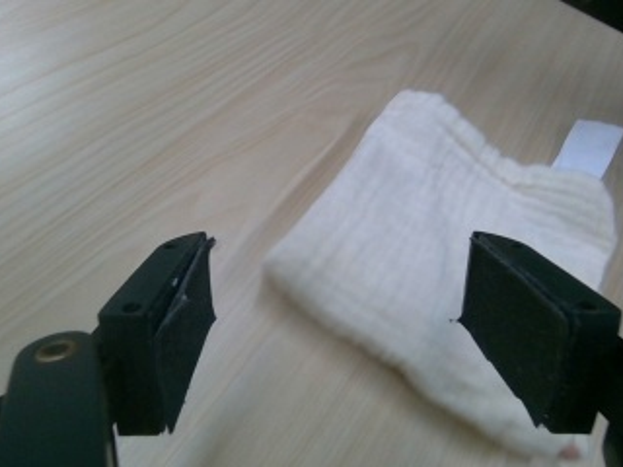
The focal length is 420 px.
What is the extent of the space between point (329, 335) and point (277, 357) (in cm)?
2.5

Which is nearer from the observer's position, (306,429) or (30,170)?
(306,429)

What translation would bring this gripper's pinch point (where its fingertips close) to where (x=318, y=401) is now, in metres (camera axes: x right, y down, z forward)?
(-0.003, 0.059, 0.052)

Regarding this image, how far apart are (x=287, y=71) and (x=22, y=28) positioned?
0.508 ft

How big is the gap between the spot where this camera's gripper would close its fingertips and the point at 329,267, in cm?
5.5

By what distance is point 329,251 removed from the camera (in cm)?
17.0

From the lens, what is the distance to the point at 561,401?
0.238 feet

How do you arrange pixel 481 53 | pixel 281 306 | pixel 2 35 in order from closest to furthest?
pixel 281 306 < pixel 2 35 < pixel 481 53

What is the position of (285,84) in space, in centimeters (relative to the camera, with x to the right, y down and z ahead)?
(-1.6, -9.1, 25.9)

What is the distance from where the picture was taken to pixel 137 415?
0.07m

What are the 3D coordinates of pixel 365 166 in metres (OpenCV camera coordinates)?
(0.025, -0.032, 0.201)

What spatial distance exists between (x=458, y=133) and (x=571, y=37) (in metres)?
0.23

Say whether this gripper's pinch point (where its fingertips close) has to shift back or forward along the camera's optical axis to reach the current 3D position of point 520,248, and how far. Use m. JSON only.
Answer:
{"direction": "back", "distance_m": 0.020}

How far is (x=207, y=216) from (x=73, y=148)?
2.96 inches

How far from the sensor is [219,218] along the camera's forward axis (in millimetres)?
199

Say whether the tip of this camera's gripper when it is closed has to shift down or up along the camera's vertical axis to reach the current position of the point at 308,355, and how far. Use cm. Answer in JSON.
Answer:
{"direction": "down", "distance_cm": 4.3}

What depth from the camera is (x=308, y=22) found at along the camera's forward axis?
30.0cm

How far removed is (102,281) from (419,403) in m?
0.14

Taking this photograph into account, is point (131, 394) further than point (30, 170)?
No

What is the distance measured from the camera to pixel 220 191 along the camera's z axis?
207 mm

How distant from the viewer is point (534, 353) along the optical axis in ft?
0.26

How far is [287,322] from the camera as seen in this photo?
0.18 m

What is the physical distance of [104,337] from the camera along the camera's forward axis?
0.07 metres

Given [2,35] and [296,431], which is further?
[2,35]

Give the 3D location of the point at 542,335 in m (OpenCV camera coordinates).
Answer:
(0.041, 0.018, 0.075)

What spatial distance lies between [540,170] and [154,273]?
0.24m

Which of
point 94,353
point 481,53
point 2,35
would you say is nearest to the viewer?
point 94,353
